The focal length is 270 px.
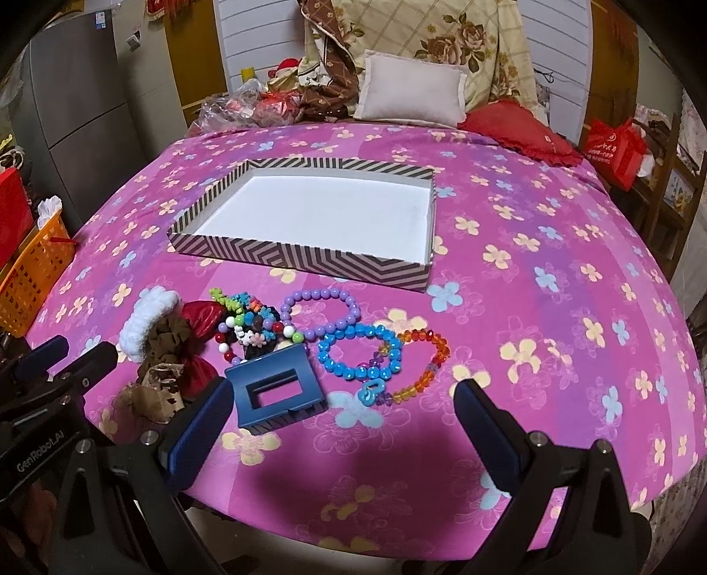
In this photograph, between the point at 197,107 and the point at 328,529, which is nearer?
the point at 328,529

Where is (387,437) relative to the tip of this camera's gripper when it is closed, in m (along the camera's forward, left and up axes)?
(0.045, -0.032, -0.060)

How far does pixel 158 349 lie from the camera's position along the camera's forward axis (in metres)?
0.19

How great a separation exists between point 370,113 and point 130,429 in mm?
1055

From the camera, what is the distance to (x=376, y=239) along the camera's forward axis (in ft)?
1.01

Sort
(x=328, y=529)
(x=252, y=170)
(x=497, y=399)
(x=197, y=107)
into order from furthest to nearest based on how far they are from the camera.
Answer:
(x=197, y=107) → (x=252, y=170) → (x=497, y=399) → (x=328, y=529)

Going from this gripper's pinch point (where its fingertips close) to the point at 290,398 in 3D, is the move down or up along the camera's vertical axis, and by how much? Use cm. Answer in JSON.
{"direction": "down", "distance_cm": 2.9}

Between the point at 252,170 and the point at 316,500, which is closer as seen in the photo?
the point at 316,500

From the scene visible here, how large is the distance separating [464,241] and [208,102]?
100.5 cm

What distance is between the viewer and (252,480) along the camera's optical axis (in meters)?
0.16

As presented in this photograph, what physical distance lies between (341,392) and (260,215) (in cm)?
27.8

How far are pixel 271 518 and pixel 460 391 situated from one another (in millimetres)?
154

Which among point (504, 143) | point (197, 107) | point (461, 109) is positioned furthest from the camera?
point (197, 107)

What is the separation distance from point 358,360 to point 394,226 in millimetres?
184

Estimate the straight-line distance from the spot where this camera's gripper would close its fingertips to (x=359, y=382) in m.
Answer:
0.08

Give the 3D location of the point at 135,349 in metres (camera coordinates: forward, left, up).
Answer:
(0.196, 0.190, -0.044)

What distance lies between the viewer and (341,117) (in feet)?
2.75

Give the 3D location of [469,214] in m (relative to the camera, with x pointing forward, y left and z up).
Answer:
(0.340, -0.183, 0.125)

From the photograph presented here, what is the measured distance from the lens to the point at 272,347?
0.23 m

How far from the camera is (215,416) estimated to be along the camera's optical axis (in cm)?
8.9

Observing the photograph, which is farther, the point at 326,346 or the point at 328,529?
the point at 326,346

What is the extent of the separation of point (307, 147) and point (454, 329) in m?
0.52

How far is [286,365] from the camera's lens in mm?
188

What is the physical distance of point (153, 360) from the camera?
18.4 centimetres

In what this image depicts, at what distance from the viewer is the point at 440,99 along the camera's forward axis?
718 mm

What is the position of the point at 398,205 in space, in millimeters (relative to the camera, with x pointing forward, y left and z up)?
(352, -79, 135)

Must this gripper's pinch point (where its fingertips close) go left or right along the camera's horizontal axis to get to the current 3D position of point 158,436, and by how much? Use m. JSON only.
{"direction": "left", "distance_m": 0.059}
